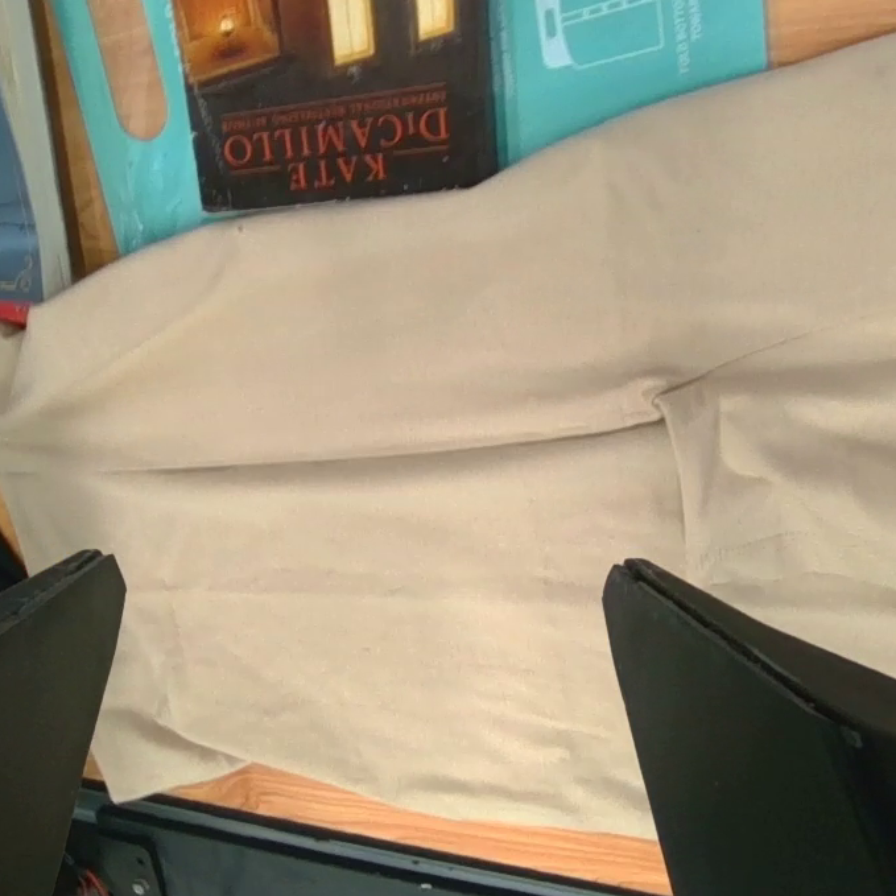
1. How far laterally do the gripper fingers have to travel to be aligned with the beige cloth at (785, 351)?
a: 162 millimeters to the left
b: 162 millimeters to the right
b
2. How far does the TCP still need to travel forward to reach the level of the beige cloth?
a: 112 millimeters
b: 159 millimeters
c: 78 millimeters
b
